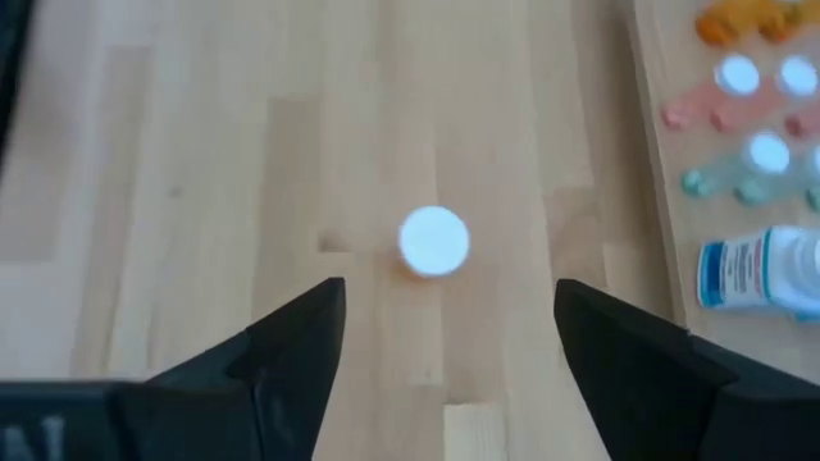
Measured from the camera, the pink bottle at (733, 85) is 27.7 cm away.
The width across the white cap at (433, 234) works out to 4.5 cm.
